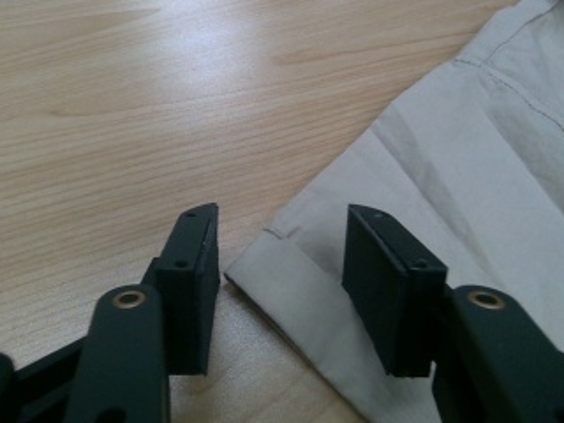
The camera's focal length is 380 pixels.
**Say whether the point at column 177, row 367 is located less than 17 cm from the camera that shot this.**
Yep

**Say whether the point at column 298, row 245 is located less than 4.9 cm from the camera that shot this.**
Nope

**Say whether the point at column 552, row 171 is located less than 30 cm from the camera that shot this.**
Yep

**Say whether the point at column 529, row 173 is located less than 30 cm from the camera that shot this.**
Yep

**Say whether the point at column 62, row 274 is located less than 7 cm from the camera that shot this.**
Nope

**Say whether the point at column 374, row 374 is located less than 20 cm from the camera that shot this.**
Yep

